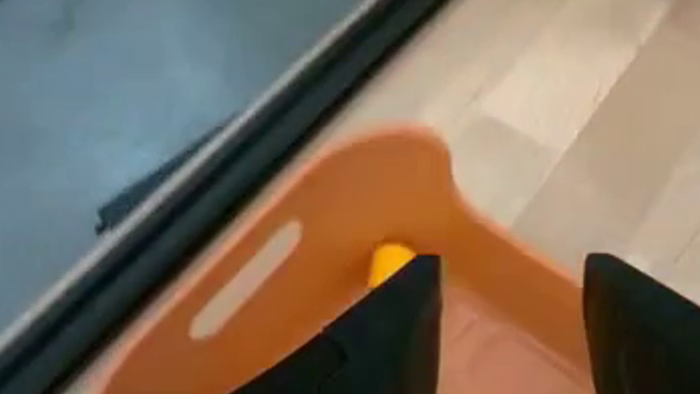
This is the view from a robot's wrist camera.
For this image, is the camera closer to pixel (x=105, y=290) or not, when compared with pixel (x=139, y=127)?
Yep
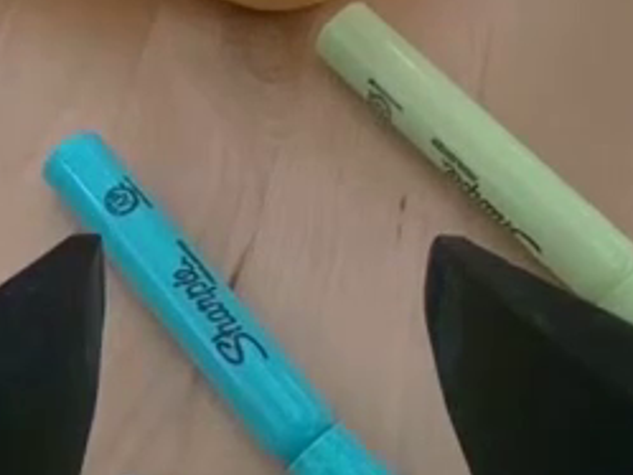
For this image, is the camera closer to pixel (x=504, y=443) or not, when compared with pixel (x=255, y=450)?
Yep
